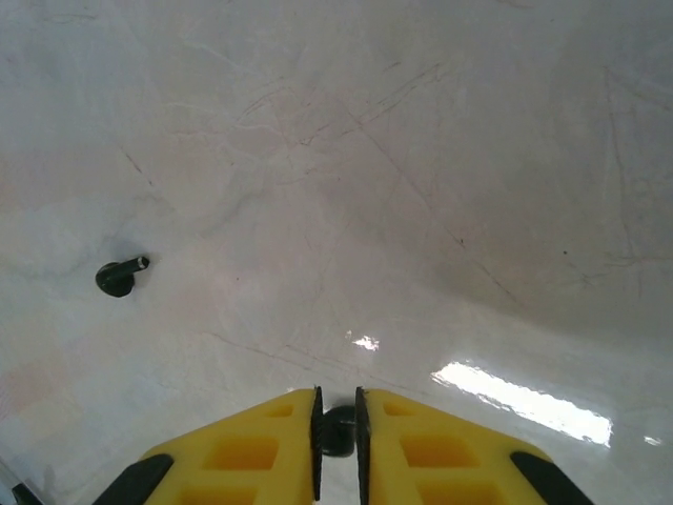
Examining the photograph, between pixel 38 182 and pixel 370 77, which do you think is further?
pixel 38 182

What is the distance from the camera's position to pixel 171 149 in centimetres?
14.7

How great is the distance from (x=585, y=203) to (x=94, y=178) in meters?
0.188

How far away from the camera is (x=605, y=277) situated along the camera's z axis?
3.38 inches

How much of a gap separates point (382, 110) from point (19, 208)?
239mm

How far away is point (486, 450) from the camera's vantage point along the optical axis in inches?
2.44

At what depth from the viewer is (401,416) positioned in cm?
7.4

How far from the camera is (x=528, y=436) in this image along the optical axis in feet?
0.354

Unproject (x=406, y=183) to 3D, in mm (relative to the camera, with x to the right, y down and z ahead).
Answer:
(19, -18, 103)

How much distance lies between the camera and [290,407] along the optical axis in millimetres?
78

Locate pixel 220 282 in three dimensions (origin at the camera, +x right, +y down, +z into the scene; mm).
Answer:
(-42, 11, 158)

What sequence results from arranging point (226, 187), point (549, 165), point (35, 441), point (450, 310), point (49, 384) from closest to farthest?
point (549, 165) < point (450, 310) < point (226, 187) < point (49, 384) < point (35, 441)

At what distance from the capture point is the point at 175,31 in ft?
0.419

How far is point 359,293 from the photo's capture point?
0.123m

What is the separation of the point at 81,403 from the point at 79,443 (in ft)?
0.205

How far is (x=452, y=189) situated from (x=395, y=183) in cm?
1.5
